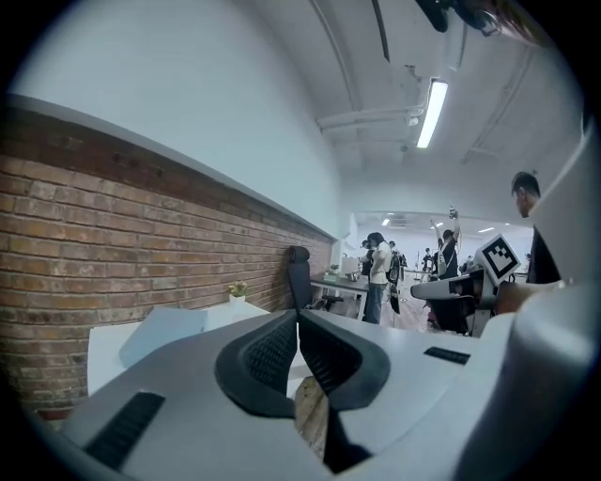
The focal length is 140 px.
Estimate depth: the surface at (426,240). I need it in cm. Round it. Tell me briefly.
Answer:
The z-distance from the camera to the surface at (426,240) is 413 centimetres.
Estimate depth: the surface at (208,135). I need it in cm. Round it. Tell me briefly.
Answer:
The z-distance from the camera to the surface at (208,135) is 46 centimetres.
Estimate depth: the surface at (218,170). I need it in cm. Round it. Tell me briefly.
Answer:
The z-distance from the camera to the surface at (218,170) is 54 centimetres.
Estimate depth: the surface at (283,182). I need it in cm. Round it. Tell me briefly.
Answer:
The z-distance from the camera to the surface at (283,182) is 100 centimetres.
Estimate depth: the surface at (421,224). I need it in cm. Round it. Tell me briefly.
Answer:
The z-distance from the camera to the surface at (421,224) is 424 centimetres.
